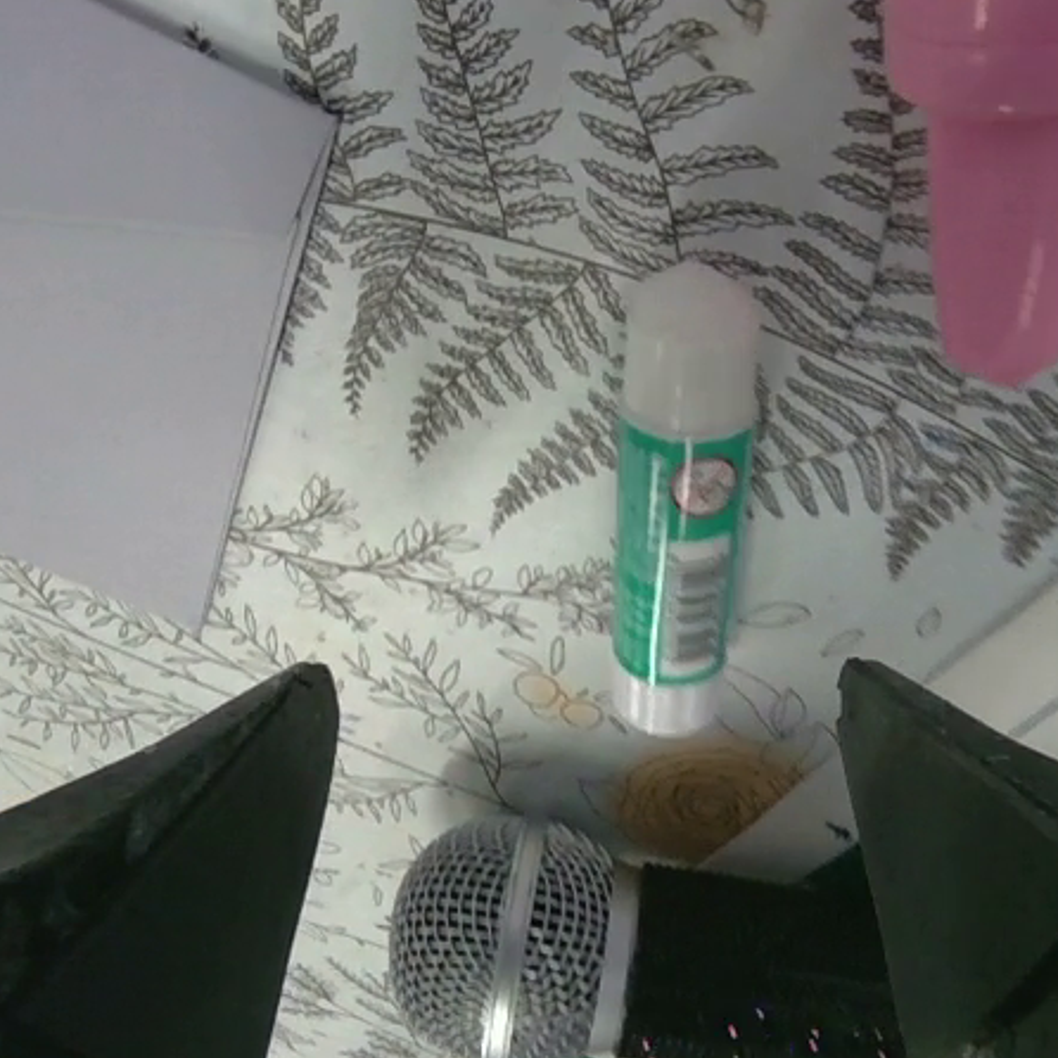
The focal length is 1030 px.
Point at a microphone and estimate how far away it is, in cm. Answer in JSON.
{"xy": [570, 957], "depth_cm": 19.0}
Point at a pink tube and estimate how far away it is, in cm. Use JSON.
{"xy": [1044, 62], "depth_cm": 9.1}
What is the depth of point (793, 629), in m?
0.180
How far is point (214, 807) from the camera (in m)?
0.101
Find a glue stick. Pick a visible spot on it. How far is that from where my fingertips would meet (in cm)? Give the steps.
Where the fingertips would meet: at (585, 681), depth ≈ 14.9 cm
Glue stick: at (696, 316), depth ≈ 14.0 cm
Forward = object depth - fingertip depth = 14.0 - 14.9 = -0.9 cm
Right of the fingertips ≈ 1.5 cm
Down from the fingertips ≈ -5.1 cm
Straight-line distance = sqrt(forward^2 + right^2 + down^2) = sqrt((-0.9)^2 + 1.5^2 + (-5.1)^2) = 5.4 cm
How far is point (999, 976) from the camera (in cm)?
9.0
